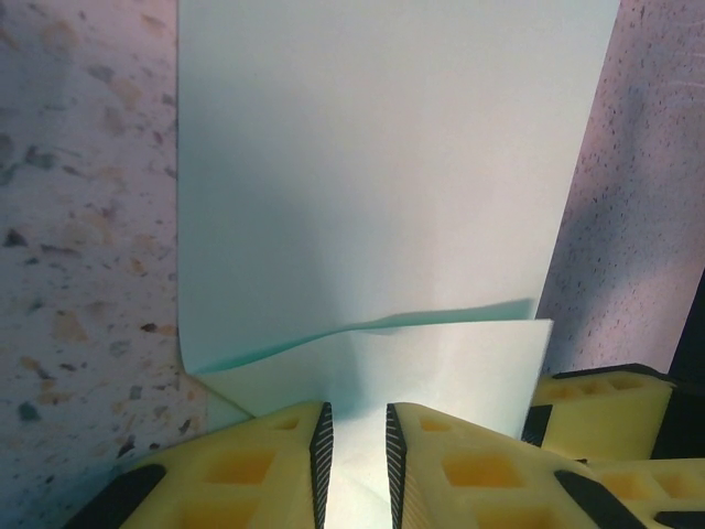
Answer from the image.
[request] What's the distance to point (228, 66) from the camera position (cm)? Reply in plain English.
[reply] Seen from the camera, point (228, 66) lies at a depth of 6.0 centimetres.
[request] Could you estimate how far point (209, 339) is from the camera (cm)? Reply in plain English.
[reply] The distance from the camera to point (209, 339) is 7.0 centimetres.
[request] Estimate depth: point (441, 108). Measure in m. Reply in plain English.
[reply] The depth of point (441, 108) is 0.091 metres.
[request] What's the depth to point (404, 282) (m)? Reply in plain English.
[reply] The distance from the camera to point (404, 282) is 0.098 metres.
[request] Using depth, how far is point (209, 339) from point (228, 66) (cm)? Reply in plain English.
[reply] The actual distance between point (209, 339) and point (228, 66) is close to 4.2 centimetres.
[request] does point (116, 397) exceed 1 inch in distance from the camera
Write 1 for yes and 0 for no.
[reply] 1
